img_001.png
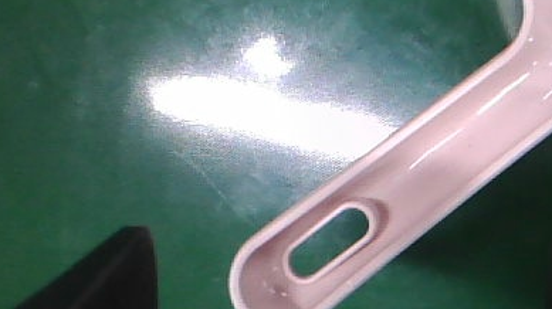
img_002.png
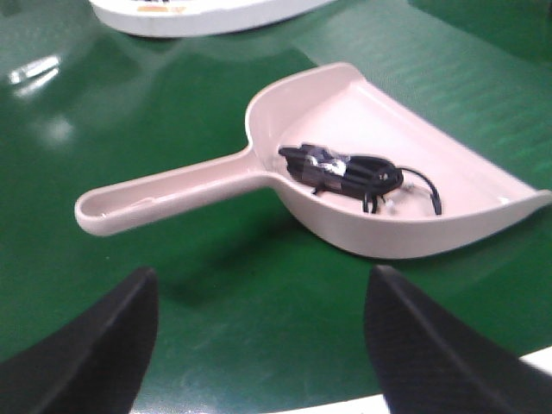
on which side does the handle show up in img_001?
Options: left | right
right
